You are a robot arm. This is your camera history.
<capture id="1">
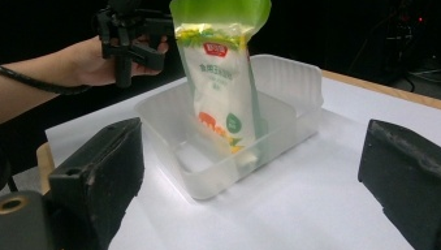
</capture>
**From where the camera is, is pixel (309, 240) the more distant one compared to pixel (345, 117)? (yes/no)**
No

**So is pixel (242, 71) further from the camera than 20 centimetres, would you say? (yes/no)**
Yes

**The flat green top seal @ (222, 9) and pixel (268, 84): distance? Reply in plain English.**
distance from the flat green top seal @ (222, 9) to pixel (268, 84) is roughly 18.8 centimetres

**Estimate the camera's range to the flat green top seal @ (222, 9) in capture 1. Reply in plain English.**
Relative to the camera, the flat green top seal @ (222, 9) in capture 1 sits at a depth of 31.2 centimetres.

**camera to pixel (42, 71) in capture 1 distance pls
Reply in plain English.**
Pixel (42, 71) in capture 1 is at a depth of 39.6 centimetres.

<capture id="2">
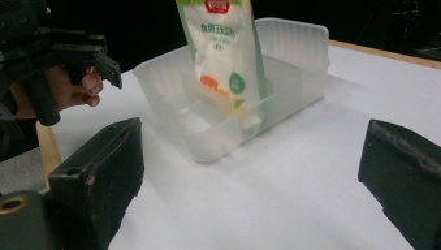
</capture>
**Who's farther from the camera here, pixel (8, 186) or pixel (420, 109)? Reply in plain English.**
Of pixel (8, 186) and pixel (420, 109), the one with the larger depth is pixel (8, 186).

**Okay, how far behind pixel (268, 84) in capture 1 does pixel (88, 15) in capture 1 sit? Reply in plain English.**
Pixel (88, 15) in capture 1 sits deeper in the scene than pixel (268, 84) in capture 1, by 61.5 centimetres.

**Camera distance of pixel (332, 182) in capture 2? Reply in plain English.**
Measured from the camera, pixel (332, 182) in capture 2 is 27.4 centimetres away.

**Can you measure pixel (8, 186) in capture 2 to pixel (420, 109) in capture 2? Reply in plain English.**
The straight-line distance between pixel (8, 186) in capture 2 and pixel (420, 109) in capture 2 is 172.8 centimetres.

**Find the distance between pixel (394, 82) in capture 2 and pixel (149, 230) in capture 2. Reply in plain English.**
Pixel (149, 230) in capture 2 lies at a distance from pixel (394, 82) in capture 2 of about 37.7 centimetres.

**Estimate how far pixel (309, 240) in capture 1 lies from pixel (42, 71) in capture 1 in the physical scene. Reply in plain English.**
From pixel (42, 71) in capture 1 to pixel (309, 240) in capture 1 it is 40.4 centimetres.

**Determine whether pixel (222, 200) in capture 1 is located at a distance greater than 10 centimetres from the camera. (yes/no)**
Yes

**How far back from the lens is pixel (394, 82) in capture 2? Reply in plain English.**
Pixel (394, 82) in capture 2 sits 39.7 centimetres from the camera.

